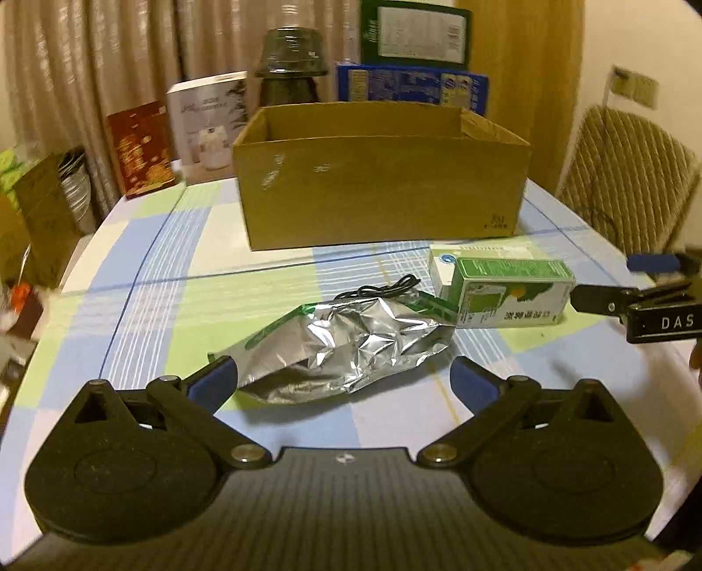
Question: distance from camera to the surface at (572,186)? A rough figure will do.
Answer: 0.81m

Question: What is the distance between the camera and the surface at (119,153)? A rough figure will do.
Answer: 0.44m

Question: I wonder if the surface at (373,272) is further away from the camera than the surface at (293,319). True or false?
Answer: True

Question: Checking: how far is the surface at (183,351) from my camera right now? A rough figure will do.
Answer: 0.26m

Question: Is the surface at (188,102) more in the foreground than the surface at (98,192)? True or false?
Answer: True

